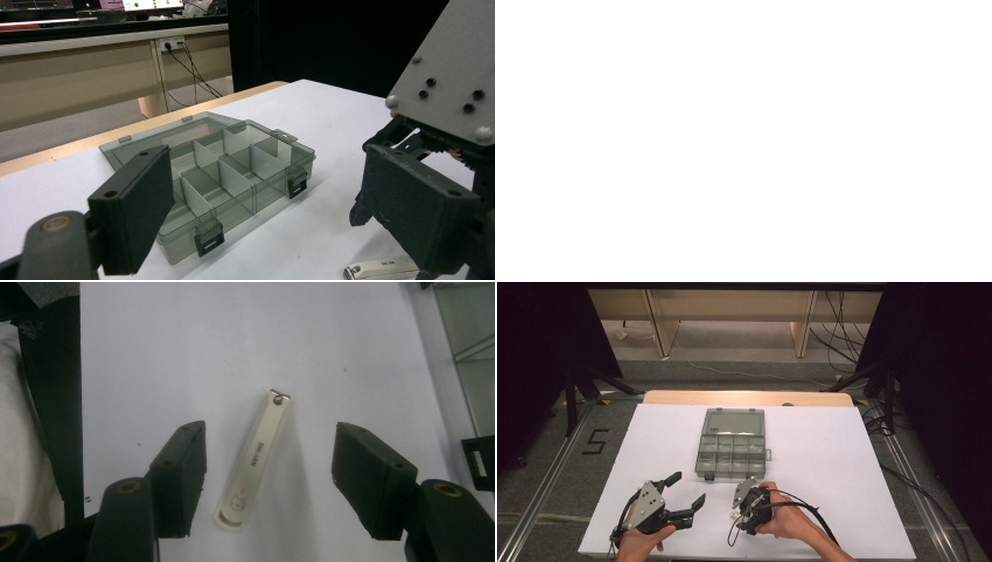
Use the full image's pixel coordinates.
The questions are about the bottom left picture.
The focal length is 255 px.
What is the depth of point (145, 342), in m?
0.142
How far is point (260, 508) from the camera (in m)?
0.129
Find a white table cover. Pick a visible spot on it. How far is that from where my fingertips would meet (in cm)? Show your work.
Where the fingertips would meet: at (267, 436), depth ≈ 11.2 cm
White table cover: at (175, 352), depth ≈ 14.1 cm
Ahead = object depth − fingertip depth = 14.1 − 11.2 = 2.9 cm
Right of the fingertips ≈ -4.9 cm
Down from the fingertips ≈ -4.5 cm
Total distance = √(ahead² + right² + down²) = √(2.9² + (-4.9)² + (-4.5)²) = 7.3 cm
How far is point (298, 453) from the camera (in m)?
0.134
